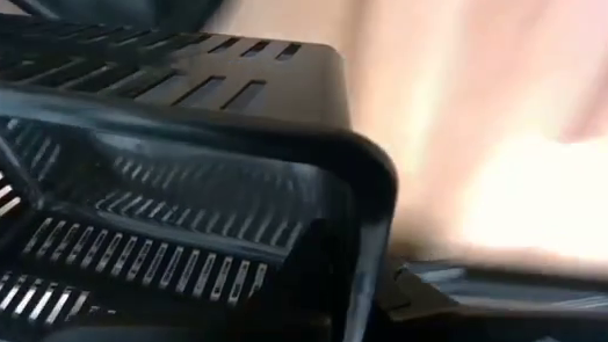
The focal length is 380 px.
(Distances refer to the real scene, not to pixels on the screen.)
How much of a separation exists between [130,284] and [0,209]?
0.259ft

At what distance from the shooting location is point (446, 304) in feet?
0.200

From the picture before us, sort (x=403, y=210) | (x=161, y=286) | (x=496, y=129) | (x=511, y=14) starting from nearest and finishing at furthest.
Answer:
(x=161, y=286) → (x=511, y=14) → (x=496, y=129) → (x=403, y=210)

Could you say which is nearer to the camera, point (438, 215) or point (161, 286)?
point (161, 286)

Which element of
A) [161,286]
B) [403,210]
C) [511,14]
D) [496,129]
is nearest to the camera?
[161,286]

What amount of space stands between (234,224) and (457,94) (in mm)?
148

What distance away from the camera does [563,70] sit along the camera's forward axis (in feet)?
0.678

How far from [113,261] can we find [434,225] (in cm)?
22.3

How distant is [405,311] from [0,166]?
0.669 ft

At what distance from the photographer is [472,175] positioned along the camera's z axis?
0.844 ft

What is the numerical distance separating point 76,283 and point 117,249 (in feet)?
0.070

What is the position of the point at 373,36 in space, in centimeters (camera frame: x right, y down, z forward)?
(3.7, -7.3, 20.2)

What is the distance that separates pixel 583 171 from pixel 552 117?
0.173ft

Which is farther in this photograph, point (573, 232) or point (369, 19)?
point (573, 232)

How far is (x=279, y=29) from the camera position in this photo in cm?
20.3

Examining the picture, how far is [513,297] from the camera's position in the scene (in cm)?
31.9

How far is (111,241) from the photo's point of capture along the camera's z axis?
17.7 cm

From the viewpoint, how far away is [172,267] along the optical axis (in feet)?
0.556

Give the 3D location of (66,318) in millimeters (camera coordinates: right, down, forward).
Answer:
(-98, 61, 152)

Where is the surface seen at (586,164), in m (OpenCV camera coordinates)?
(0.185, -0.005, 0.245)

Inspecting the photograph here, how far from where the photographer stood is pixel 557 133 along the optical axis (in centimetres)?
23.2

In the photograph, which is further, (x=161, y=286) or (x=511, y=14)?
(x=511, y=14)

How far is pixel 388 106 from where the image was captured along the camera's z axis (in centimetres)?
22.8
